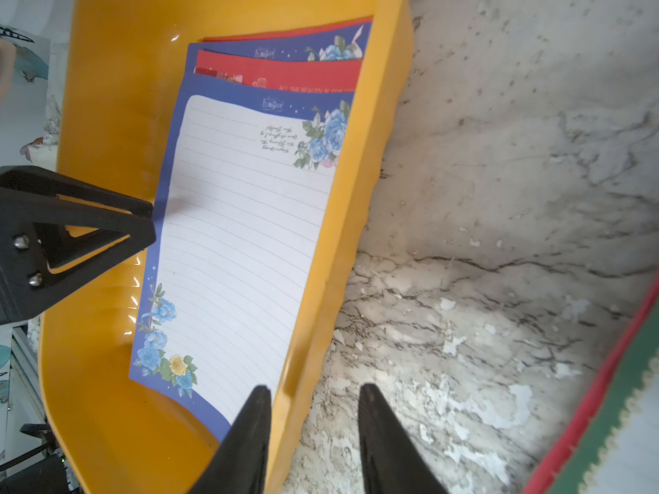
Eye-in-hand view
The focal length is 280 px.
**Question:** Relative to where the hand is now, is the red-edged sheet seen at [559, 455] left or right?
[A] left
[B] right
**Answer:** B

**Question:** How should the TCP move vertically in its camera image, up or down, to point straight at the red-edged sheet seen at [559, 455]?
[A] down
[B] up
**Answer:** A

